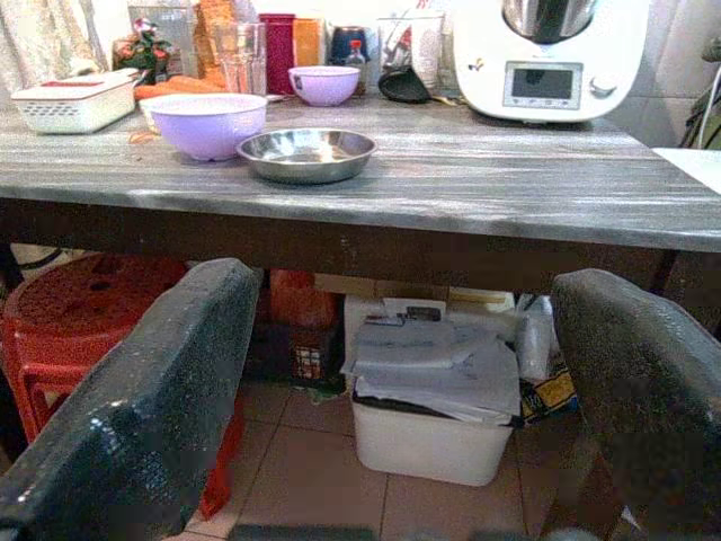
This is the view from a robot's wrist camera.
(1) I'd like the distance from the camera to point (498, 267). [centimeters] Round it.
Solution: 44 cm from the camera.
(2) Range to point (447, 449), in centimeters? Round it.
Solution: Roughly 90 cm.
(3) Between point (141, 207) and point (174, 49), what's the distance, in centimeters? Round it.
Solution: I'd say 66 cm.
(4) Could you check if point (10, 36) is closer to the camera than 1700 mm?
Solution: Yes
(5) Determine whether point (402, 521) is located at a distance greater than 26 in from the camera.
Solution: Yes
